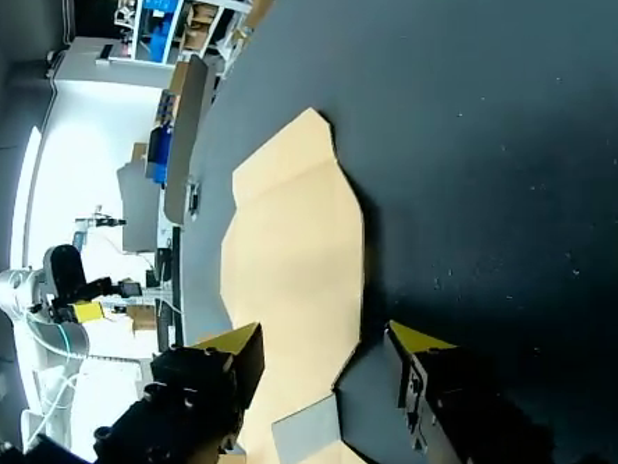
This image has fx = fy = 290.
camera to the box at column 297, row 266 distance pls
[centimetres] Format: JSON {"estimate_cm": 20}
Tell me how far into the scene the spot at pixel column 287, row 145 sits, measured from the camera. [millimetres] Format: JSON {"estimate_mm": 219}
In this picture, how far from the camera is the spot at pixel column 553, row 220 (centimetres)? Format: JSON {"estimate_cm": 7}
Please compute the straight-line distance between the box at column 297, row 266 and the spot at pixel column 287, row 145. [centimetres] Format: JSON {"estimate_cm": 9}
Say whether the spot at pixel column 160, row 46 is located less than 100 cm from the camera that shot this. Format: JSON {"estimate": false}
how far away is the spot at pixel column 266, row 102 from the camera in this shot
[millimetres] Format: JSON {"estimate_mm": 285}
